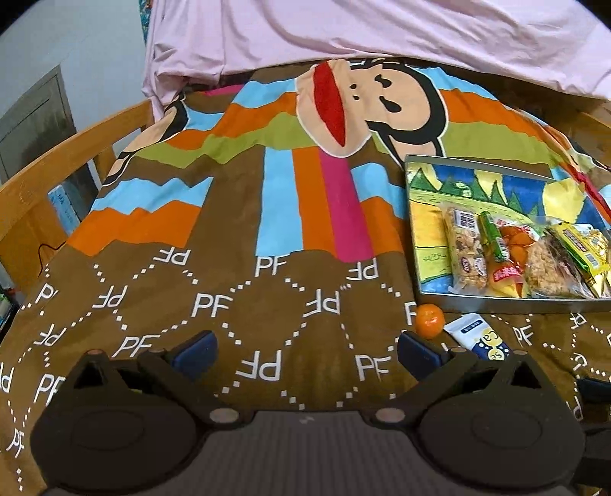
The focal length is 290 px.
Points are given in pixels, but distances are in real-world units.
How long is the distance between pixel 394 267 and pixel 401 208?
105 millimetres

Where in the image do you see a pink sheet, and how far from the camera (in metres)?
(343, 34), 0.468 metres

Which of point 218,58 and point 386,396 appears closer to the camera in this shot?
point 386,396

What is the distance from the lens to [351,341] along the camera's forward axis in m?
0.225

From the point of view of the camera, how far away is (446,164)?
390 millimetres

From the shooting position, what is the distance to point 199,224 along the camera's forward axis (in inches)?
11.55

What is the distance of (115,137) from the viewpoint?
1.372ft

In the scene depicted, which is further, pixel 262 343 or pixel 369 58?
pixel 369 58

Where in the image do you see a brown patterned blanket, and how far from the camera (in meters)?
(214, 301), 0.233 meters

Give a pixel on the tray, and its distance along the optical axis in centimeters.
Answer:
(496, 305), 24.2 centimeters

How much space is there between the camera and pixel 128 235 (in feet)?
0.857

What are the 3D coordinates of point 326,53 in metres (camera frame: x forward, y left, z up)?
(0.491, -0.042, 0.461)

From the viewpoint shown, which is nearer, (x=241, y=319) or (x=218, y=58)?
(x=241, y=319)

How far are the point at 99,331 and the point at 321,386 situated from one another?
0.183 meters

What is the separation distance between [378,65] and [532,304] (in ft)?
1.681

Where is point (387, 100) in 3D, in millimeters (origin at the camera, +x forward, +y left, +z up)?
(440, -145, 300)

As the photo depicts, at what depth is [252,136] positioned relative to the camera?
40.9 centimetres

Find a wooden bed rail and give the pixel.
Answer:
[50,179]

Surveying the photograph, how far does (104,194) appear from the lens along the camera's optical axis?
0.332 meters

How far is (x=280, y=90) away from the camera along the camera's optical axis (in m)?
0.478

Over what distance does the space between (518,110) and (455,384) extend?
30.54 inches
